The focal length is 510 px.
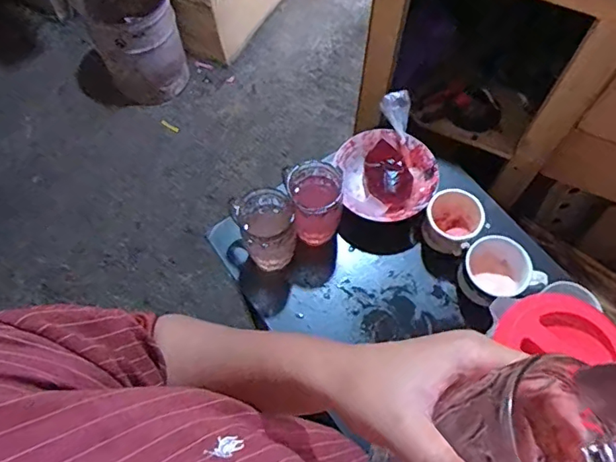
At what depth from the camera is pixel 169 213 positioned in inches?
66.67

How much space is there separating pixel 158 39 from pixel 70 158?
2.007 ft

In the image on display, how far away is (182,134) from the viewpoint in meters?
1.890

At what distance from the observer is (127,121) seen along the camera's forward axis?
1925 millimetres

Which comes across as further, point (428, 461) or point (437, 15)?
point (437, 15)

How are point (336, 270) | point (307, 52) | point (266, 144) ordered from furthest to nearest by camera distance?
1. point (307, 52)
2. point (266, 144)
3. point (336, 270)

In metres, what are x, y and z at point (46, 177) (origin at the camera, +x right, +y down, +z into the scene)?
(-0.991, -0.204, 1.934)

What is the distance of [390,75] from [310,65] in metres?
1.177

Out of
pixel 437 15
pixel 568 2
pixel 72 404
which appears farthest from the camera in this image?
pixel 437 15

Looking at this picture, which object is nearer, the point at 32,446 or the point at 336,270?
the point at 32,446

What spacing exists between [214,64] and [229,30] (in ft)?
0.456

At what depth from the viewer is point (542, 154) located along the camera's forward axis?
2.756 feet

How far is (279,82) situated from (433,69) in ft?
3.771

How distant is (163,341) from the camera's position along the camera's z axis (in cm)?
39.9

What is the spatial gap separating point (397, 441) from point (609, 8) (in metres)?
0.611

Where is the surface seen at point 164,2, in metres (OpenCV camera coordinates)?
(-0.450, -0.715, 1.598)

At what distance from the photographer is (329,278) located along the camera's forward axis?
0.753 metres

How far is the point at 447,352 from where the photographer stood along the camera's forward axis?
261mm

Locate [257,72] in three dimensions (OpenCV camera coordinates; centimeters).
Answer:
(-19.7, -61.8, 198.3)

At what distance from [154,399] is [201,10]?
5.853 ft

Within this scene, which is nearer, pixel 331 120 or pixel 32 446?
pixel 32 446

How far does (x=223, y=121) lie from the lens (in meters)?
1.844

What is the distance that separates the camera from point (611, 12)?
607 mm
